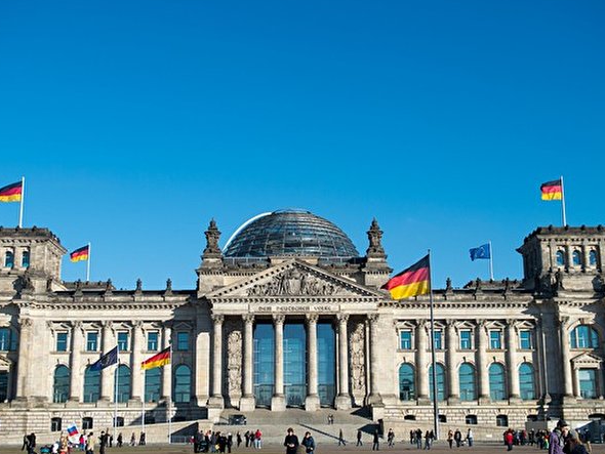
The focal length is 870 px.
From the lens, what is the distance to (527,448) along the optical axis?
6516cm

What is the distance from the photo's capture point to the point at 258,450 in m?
64.6

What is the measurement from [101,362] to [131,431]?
7206 mm

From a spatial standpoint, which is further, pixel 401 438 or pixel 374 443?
pixel 401 438

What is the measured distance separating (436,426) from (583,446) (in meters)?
47.0

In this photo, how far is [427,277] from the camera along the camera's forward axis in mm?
64998

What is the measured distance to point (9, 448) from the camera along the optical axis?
7058 cm

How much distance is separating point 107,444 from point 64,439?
992 inches

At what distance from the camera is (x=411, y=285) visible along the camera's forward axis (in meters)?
65.4

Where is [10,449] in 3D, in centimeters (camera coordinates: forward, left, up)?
(6832, 2263, -1728)

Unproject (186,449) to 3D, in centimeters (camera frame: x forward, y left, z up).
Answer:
(6734, 892, -1707)

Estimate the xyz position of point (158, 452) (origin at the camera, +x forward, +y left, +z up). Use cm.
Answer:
(6131, 1005, -1575)

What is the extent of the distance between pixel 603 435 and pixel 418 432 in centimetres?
2114

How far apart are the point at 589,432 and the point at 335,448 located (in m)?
27.9

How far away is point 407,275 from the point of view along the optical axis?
6564 cm

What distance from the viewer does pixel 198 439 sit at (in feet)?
205

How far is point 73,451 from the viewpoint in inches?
2456

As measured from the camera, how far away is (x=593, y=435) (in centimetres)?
7901

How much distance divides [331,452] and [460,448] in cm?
1240
